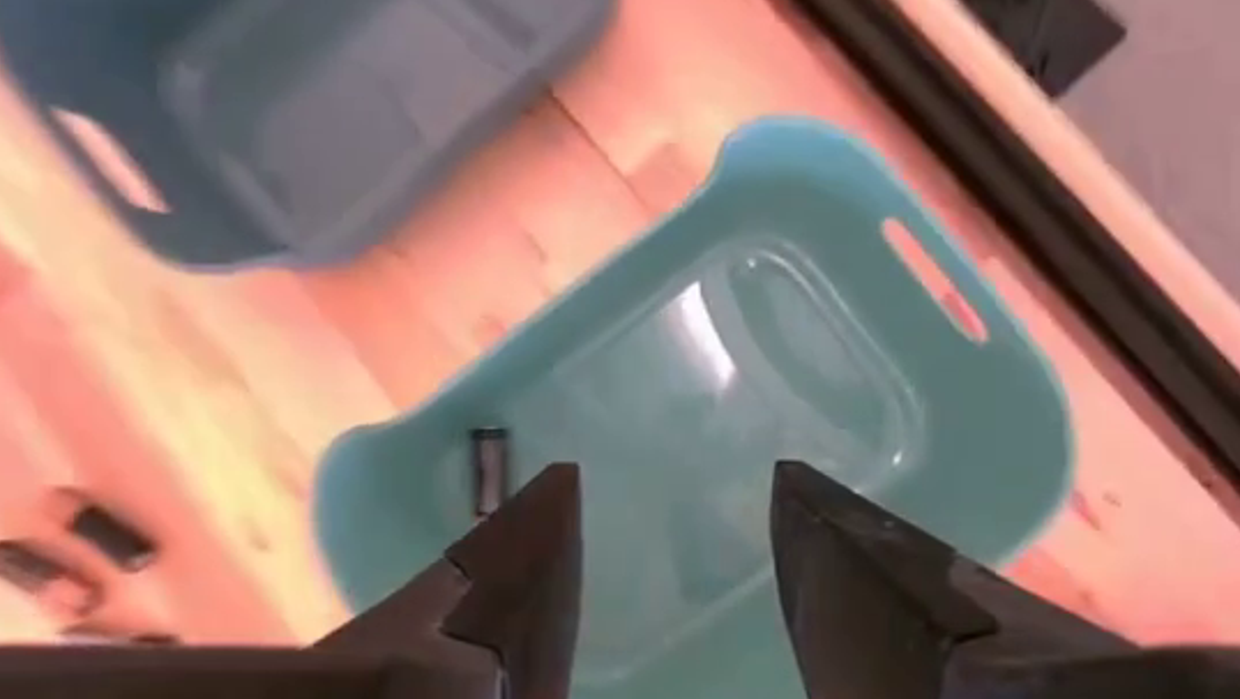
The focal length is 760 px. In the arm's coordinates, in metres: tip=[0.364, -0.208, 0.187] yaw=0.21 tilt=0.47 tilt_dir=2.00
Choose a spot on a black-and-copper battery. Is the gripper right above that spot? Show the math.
Black-and-copper battery: at (14, 559)
Going straight down, the gripper lands at: (678, 470)
Gap right in the picture: about -0.273 m
Gap up in the picture: about -0.040 m
Picture right, in the arm's axes = (cos(yaw), sin(yaw)) = (cos(0.21), sin(0.21)) = (0.978, 0.208)
Picture up, in the arm's axes = (-sin(yaw), cos(yaw)) = (-0.208, 0.978)
Move = gap right * picture right + gap up * picture up = -0.273 * (0.978, 0.208) + (-0.040) * (-0.208, 0.978) = (-0.259, -0.096) m
New position = tip + move = (0.364, -0.208) + (-0.259, -0.096) = (0.105, -0.304) m
Distance to move = sqrt((-0.259)^2 + (-0.096)^2) = 0.276 m
Lined up (within 0.02 m)? 0.276 >= 0.02, so no
